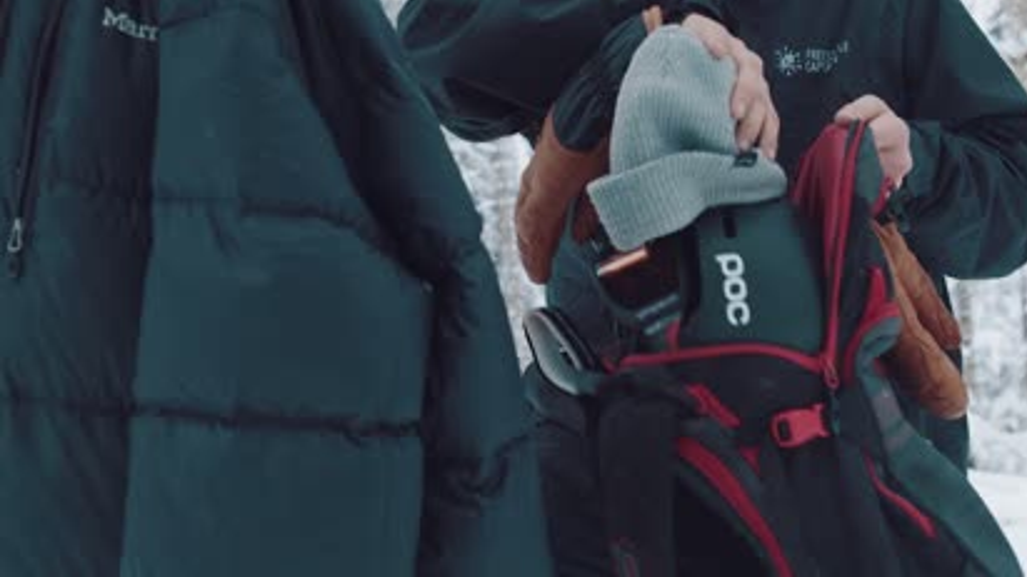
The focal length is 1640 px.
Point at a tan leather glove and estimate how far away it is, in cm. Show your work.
Pixel: (923, 333)
Edges: (893, 226), (945, 418)
Span in pixels = sqrt((945 - 893)^2 + (418 - 226)^2) = 199 px
Actual span ≈ 21.9 cm
Distance from the camera = focal length * actual span / span in pixels = 1640 * 21.9 / 199 = 180.5 cm
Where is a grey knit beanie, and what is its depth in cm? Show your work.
Pixel: (675, 143)
Edges: (660, 236), (690, 33)
Span in pixels = sqrt((690 - 660)^2 + (236 - 33)^2) = 205 px
Actual span ≈ 20.1 cm
Distance from the camera = focal length * actual span / span in pixels = 1640 * 20.1 / 205 = 160.8 cm
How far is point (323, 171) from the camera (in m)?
1.457
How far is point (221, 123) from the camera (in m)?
1.421
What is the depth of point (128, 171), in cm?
148.6
